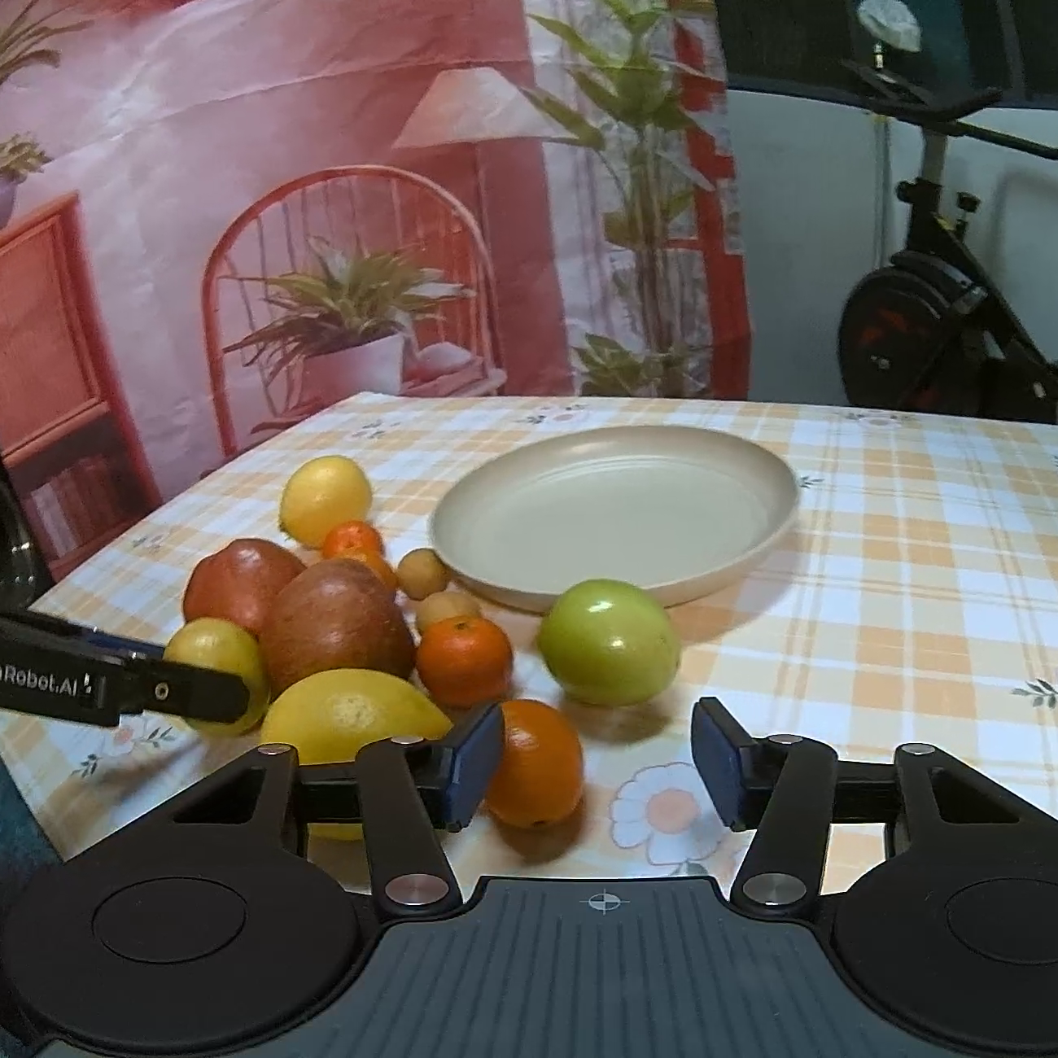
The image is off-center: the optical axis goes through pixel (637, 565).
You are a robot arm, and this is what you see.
**Question:** Please state where the green apple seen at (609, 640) is relative to the camera as three numbers (x, y, z) in inches, using axes x right, y down, z forward.
**Answer:** (0.2, 0.9, 8.0)

**Question:** Using a camera-centered coordinate system with x right, y down, z forward, where is the lemon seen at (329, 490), in inches?
**Answer:** (-6.3, -1.9, 13.3)

